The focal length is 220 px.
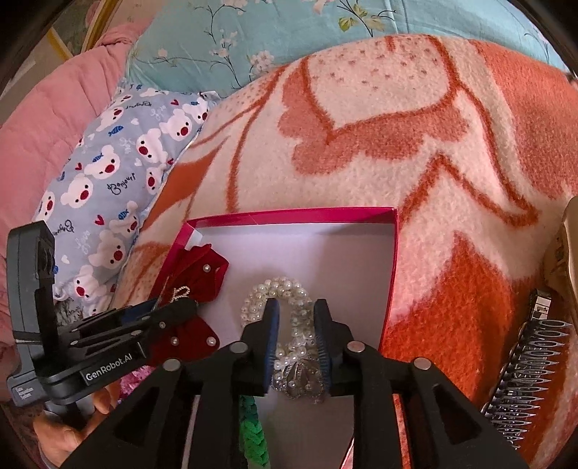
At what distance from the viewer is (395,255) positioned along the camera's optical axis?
108 mm

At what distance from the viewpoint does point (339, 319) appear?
12.7 centimetres

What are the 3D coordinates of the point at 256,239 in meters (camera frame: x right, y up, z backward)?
(-0.031, 0.007, -0.190)

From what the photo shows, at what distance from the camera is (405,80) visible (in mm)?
187

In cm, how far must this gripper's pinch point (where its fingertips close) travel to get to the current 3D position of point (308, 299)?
1.3

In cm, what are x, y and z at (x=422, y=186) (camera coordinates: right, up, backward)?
(10.1, 4.8, -14.8)

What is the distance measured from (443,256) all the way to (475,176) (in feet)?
0.275

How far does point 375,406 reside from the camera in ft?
0.163

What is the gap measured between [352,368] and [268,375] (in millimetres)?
31

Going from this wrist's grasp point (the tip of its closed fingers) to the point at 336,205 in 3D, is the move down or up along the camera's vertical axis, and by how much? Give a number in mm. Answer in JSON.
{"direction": "up", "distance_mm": 71}

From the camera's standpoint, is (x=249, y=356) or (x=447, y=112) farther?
(x=447, y=112)

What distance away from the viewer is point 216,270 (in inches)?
7.40

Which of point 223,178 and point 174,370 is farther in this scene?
point 223,178

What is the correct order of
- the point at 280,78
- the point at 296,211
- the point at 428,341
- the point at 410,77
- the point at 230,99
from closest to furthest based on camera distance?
the point at 428,341, the point at 296,211, the point at 410,77, the point at 280,78, the point at 230,99

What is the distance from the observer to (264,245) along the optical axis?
18.3cm

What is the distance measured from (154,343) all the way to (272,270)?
0.110 metres

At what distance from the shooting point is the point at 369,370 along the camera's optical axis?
0.214 feet

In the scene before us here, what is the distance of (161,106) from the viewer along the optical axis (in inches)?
12.98

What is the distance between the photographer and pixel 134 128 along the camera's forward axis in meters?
0.298

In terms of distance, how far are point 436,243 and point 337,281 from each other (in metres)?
0.073

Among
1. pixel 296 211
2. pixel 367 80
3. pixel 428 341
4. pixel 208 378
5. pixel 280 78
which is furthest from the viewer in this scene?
pixel 280 78

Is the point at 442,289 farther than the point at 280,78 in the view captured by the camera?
No

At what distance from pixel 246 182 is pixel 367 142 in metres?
0.142

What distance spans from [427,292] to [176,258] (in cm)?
22.6

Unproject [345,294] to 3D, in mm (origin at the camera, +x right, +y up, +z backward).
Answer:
(32, -29, -134)

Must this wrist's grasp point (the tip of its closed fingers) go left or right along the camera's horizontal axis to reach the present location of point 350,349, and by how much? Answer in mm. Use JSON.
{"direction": "right", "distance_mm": 21}

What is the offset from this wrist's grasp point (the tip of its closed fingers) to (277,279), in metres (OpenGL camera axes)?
(-0.012, 0.015, -0.025)
